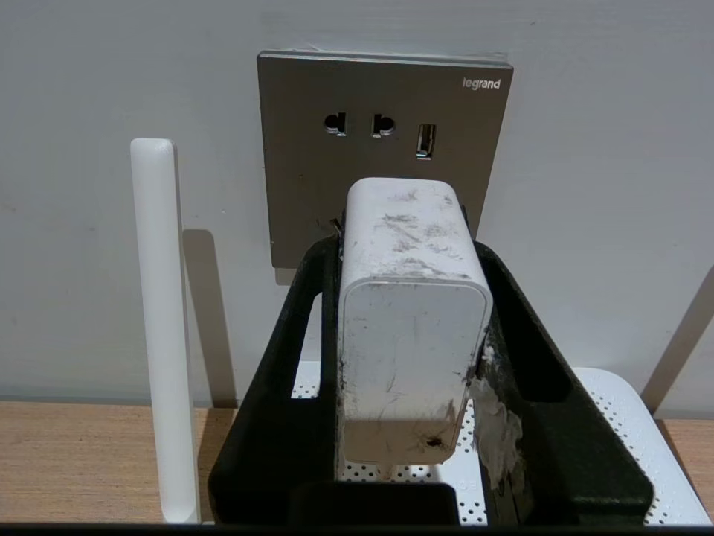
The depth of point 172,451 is 182 mm.
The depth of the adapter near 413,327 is 99 mm.
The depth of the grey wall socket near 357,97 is 165 mm.
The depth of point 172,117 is 177 mm.
